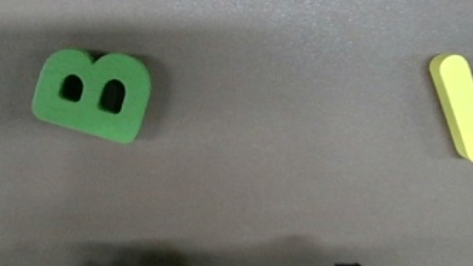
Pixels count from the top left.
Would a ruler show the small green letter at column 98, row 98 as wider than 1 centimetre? Yes
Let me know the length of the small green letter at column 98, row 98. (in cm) 3.1
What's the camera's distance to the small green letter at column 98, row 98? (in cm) 15.5
